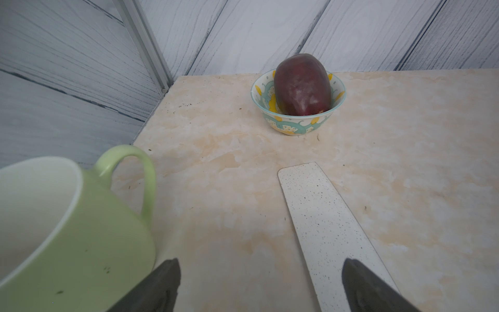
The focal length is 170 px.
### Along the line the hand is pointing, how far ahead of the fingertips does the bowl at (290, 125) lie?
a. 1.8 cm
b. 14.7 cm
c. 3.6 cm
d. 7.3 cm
b

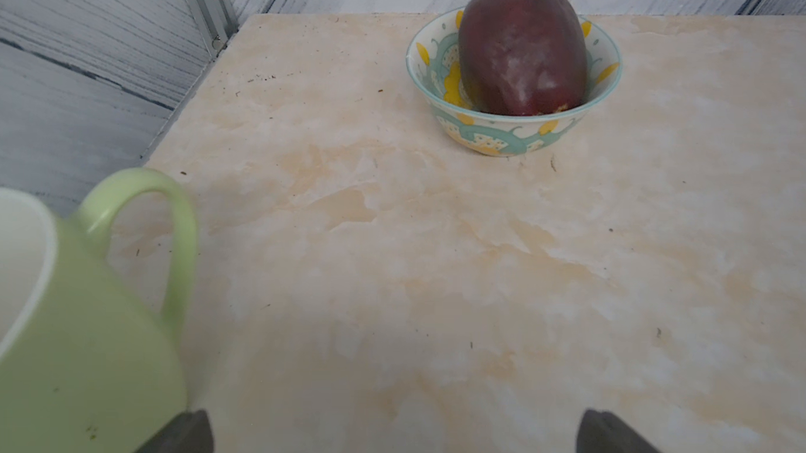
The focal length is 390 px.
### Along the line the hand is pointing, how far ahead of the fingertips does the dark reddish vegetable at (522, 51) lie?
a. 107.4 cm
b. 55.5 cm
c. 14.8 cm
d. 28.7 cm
c

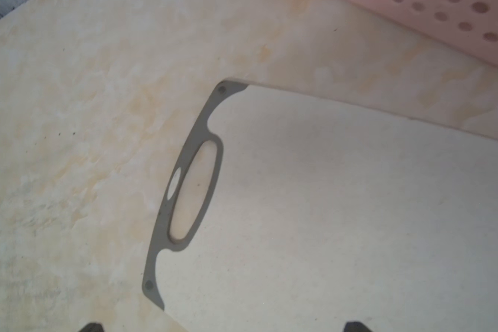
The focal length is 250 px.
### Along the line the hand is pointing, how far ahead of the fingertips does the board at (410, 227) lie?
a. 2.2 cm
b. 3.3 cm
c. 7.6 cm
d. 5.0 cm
c

